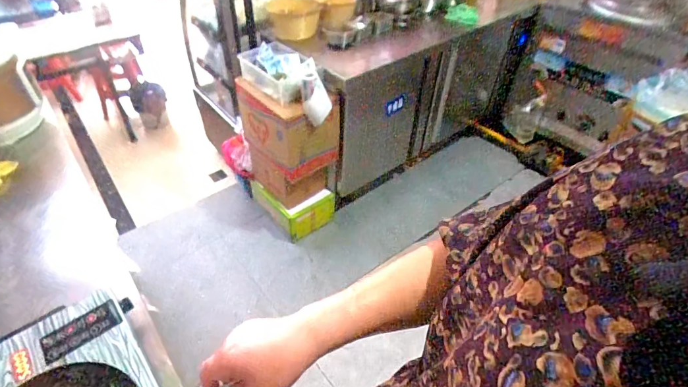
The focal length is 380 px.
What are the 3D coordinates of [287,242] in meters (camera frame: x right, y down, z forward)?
(-0.266, 0.230, 1.751)

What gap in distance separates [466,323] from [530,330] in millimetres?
98

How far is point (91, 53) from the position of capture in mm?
2228

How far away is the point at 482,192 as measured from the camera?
1913 millimetres

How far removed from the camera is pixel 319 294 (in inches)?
65.89

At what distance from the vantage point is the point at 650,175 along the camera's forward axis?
8.56 inches

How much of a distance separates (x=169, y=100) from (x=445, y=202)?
67.03 inches

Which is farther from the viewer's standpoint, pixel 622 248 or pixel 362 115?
pixel 362 115

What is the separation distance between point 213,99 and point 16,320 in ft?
4.945

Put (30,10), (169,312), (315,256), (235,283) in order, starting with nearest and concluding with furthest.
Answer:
(169,312)
(235,283)
(315,256)
(30,10)

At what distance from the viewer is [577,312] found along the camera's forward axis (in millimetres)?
211

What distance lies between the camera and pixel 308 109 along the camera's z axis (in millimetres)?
1385

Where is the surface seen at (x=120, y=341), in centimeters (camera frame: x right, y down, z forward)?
(-36.0, 23.8, 58.3)

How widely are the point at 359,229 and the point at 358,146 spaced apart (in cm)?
47.5

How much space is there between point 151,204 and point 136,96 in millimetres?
630

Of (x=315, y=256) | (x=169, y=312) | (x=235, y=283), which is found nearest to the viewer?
(x=169, y=312)

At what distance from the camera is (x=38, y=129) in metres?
1.104

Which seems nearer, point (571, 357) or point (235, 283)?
point (571, 357)

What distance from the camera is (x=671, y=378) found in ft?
0.546

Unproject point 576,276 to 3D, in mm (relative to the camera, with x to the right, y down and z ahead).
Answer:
(127, 46, 220)

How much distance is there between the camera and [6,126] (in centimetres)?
101.0

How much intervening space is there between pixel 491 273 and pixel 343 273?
1.477m

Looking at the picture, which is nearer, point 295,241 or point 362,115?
point 362,115
